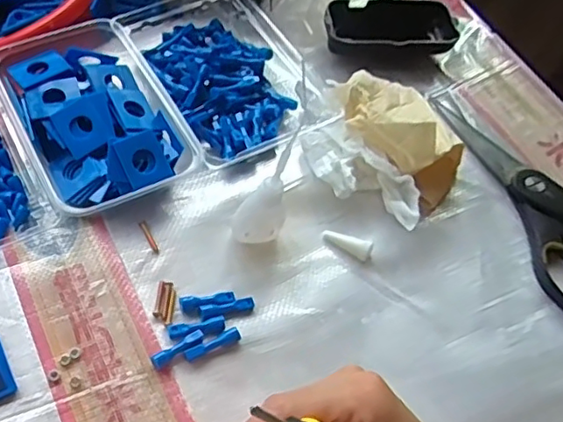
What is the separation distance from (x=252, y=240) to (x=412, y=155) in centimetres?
13.0

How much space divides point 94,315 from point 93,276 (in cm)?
3.0

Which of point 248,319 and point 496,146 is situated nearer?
point 248,319

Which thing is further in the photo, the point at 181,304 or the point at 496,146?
the point at 496,146

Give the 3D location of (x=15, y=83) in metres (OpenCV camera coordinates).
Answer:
(-0.202, -0.098, 0.423)

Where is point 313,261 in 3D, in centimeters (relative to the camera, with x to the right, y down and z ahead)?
(2.0, 3.6, 43.3)

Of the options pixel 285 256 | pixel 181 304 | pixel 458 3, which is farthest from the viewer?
pixel 458 3

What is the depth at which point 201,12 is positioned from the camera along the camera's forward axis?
0.544m

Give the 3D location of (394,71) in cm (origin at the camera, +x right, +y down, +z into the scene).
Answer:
(9.2, -12.0, 55.6)

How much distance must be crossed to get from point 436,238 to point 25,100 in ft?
1.046

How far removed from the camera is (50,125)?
0.413 metres

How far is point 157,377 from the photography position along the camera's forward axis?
358mm

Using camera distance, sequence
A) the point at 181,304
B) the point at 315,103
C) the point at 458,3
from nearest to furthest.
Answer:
the point at 181,304, the point at 315,103, the point at 458,3

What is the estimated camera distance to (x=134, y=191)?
1.326ft

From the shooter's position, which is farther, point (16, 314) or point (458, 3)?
point (458, 3)

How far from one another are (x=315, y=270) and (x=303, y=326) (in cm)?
4.6

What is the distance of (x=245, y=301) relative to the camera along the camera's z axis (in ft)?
1.304

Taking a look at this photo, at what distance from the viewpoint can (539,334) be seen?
0.437 meters

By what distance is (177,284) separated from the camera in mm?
398

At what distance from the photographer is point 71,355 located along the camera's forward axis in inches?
13.85

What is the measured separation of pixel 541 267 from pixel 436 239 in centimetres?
7.1

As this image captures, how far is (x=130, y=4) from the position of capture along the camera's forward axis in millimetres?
522

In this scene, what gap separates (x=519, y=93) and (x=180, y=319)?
0.361 metres
